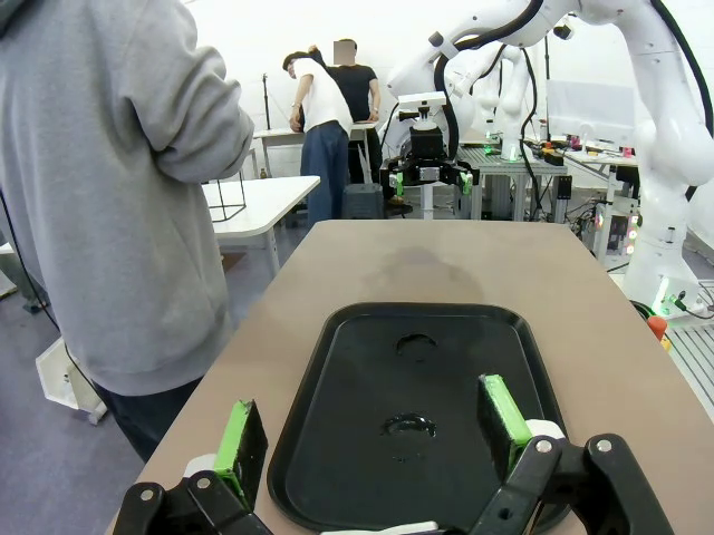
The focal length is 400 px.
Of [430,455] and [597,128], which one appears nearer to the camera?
[430,455]

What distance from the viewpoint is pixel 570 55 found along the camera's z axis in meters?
3.137

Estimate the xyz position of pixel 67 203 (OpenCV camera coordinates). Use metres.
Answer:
(-0.325, -0.079, 0.365)

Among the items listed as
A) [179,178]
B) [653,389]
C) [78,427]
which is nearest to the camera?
[653,389]

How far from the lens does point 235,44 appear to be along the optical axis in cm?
358.2

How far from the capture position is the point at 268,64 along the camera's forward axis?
11.899 ft

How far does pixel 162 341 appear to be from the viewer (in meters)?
0.478

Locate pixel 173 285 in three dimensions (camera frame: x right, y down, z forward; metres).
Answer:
(-0.238, 0.015, 0.483)

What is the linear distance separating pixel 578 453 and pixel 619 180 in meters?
2.818

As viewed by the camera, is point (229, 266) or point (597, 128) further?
point (229, 266)

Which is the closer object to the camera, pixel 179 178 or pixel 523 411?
pixel 523 411

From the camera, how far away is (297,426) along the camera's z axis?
0.375m

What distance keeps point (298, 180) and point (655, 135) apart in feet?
3.541

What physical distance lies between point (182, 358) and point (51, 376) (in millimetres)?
1545

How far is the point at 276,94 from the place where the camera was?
375.2 cm

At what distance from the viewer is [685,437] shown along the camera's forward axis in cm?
29.4

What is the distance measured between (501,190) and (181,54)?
8.545ft

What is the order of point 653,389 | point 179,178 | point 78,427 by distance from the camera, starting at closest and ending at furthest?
point 653,389, point 179,178, point 78,427

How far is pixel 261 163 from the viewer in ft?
11.078

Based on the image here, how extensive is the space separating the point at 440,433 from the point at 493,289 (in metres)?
0.311

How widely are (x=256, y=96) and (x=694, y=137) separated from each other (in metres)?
4.021

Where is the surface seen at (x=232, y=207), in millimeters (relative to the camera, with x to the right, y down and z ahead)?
(-353, -187, 1089)

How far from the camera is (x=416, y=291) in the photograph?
0.616m
